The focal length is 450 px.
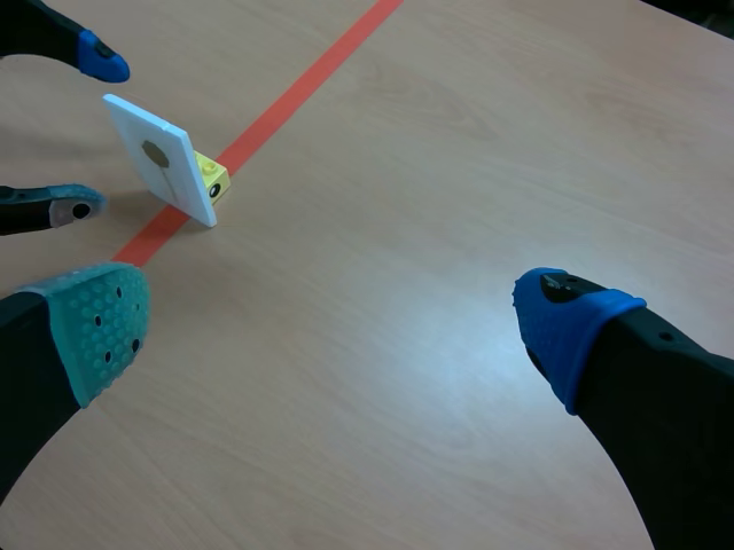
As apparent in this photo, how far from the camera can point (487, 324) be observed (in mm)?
313

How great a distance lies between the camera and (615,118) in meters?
0.414

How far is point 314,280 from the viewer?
0.313m

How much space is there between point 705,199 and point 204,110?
43.3 cm

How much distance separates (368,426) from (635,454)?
213 millimetres

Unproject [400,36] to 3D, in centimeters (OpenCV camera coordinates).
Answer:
(2.5, -22.8, 42.9)

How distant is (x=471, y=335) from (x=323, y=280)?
0.357 feet

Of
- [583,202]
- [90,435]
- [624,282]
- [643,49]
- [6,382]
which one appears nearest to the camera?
[6,382]

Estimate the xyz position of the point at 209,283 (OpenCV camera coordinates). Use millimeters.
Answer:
(-112, 7, 303)

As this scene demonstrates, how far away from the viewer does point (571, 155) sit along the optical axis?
38.9 cm

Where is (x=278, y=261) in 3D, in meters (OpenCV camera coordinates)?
(-0.067, -0.008, 0.315)

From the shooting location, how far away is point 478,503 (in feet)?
0.866

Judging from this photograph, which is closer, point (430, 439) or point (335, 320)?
point (430, 439)

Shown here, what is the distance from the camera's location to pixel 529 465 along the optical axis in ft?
0.907

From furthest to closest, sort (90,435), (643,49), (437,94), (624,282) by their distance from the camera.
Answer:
(643,49) → (437,94) → (624,282) → (90,435)

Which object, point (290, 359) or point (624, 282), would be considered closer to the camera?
point (290, 359)

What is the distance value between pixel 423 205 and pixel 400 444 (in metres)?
0.175

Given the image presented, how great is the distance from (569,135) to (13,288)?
444mm

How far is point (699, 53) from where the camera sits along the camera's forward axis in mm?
469

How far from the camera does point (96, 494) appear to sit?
24.4 cm

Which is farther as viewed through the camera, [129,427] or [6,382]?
[129,427]

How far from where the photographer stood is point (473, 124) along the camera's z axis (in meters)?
0.390

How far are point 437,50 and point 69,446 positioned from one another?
1.397ft
